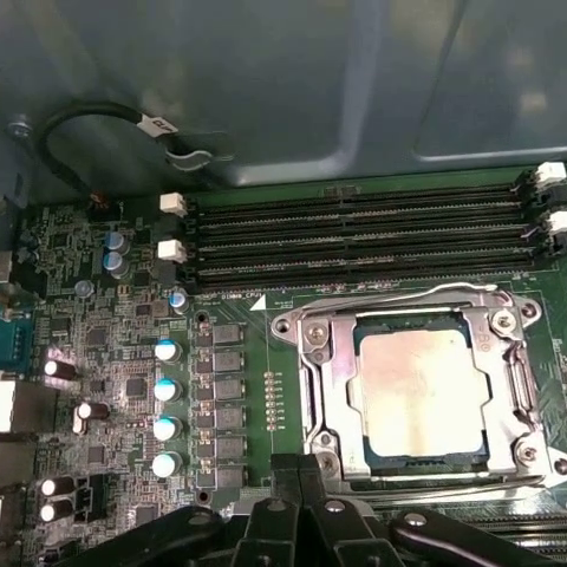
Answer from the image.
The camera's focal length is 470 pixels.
The small square cpu appears at a camera distance of 6 in.
The range from the camera to the green circuit board is 7 in.
Measured across, the small square cpu comes to 2 in.
Taking depth into account, the small square cpu at (x=419, y=393) and the green circuit board at (x=247, y=307) are 3 in apart.
